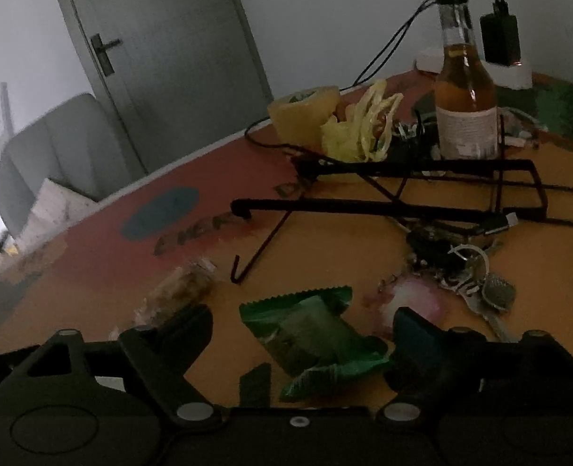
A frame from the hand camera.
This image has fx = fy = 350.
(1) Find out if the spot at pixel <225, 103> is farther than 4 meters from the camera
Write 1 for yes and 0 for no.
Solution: 0
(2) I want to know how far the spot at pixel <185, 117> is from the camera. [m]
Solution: Roughly 1.77 meters
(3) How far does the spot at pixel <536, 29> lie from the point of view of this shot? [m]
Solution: Roughly 0.37 meters
